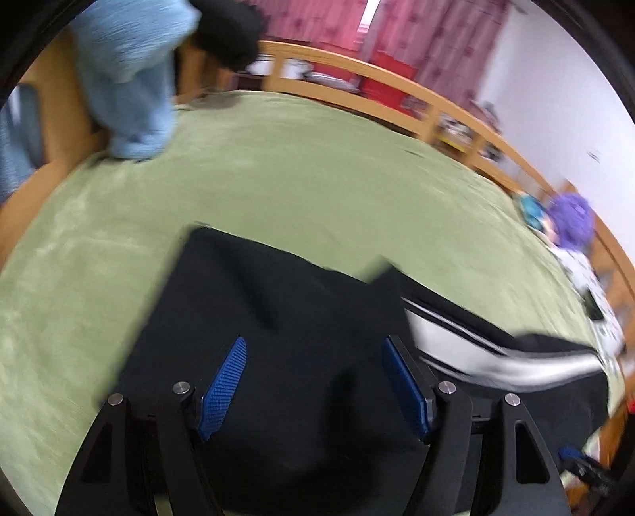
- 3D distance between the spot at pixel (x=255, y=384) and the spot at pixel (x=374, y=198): 0.369 m
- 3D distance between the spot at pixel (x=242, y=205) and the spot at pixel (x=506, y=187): 1.374 m
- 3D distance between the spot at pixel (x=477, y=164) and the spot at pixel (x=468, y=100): 1.611 m
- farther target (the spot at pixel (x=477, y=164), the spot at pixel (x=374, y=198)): the spot at pixel (x=477, y=164)
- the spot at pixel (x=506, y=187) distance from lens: 0.960 m
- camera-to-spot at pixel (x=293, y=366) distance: 0.165 m
